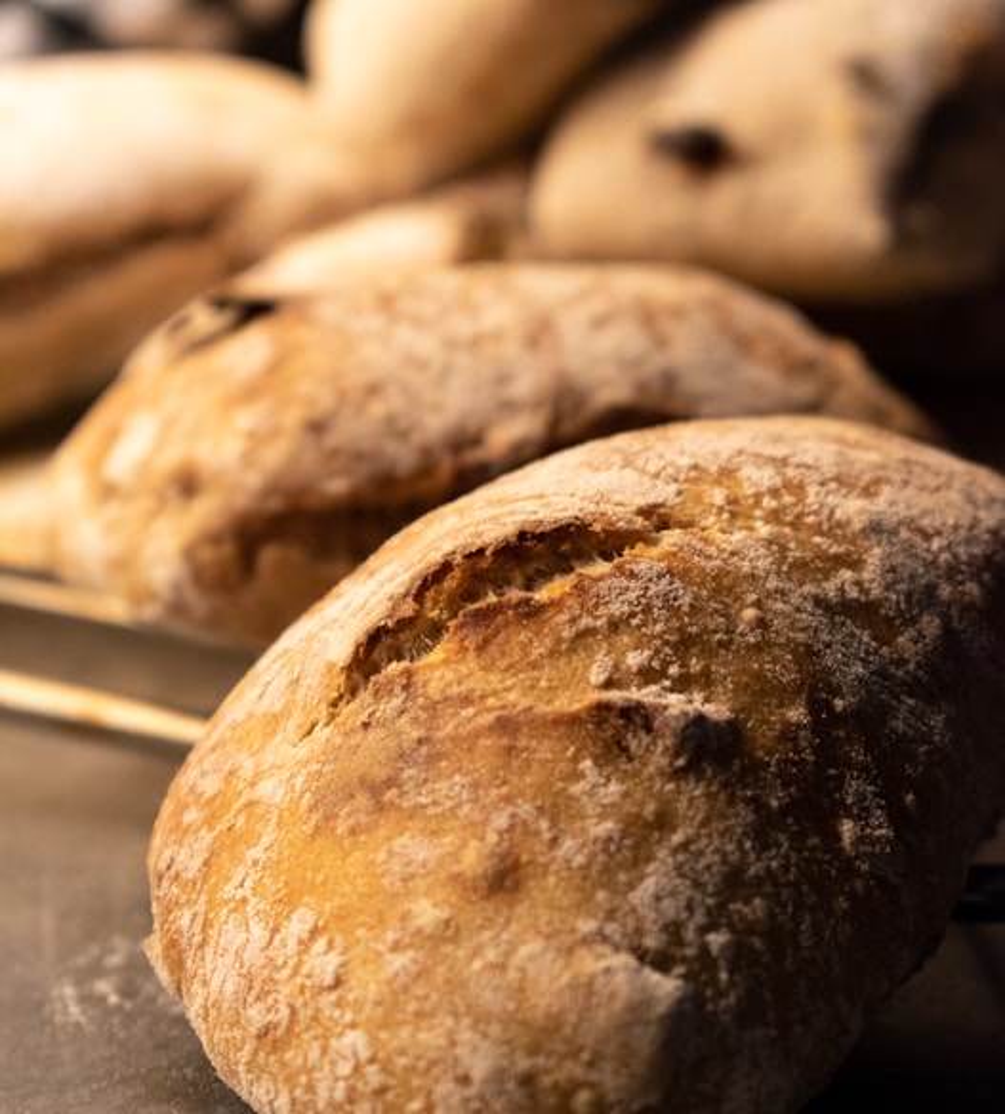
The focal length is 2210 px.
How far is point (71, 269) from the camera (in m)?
0.747
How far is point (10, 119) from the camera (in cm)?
74.2
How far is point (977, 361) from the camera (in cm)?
70.7
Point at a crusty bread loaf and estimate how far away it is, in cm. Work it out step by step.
Location: (395, 416)
Edge pixels: (60, 508), (845, 348)
Apparent size = sqrt((845 - 60)^2 + (508 - 348)^2) = 801 px
True size ≈ 21.0 cm
Distance from the camera = focal length * true size / apparent size = 2210 * 21.0 / 801 = 57.9 cm
